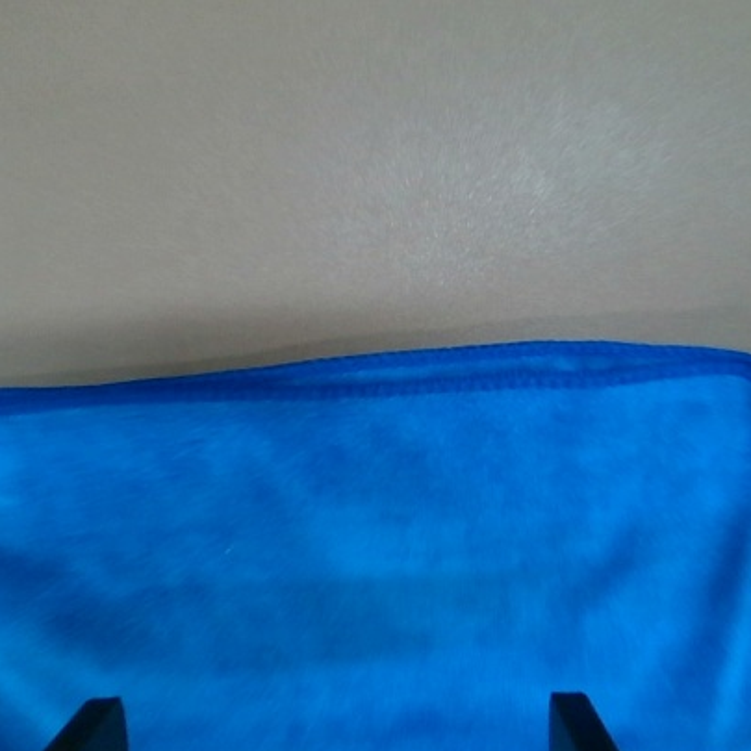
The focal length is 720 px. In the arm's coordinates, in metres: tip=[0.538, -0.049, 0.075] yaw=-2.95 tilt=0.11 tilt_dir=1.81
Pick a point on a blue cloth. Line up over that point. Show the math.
Blue cloth: at (334, 570)
Spot straight below the gripper: (350, 575)
Offset right in the picture: about -0.006 m
Offset up in the picture: about 0.001 m
Picture right, in the arm's axes = (cos(yaw), sin(yaw)) = (cos(-2.95), sin(-2.95)) = (-0.982, -0.190)
Picture up, in the arm's axes = (-sin(yaw), cos(yaw)) = (0.190, -0.982)
Move = offset right * picture right + offset up * picture up = -0.006 * (-0.982, -0.190) + 0.001 * (0.190, -0.982) = (0.006, 0.000) m
New position = tip + move = (0.538, -0.049) + (0.006, 0.000) = (0.544, -0.049) m
Length of the move = sqrt(0.006^2 + 0.000^2) = 0.006 m
Already lined up (within 0.02 m)? 0.006 < 0.02, so yes
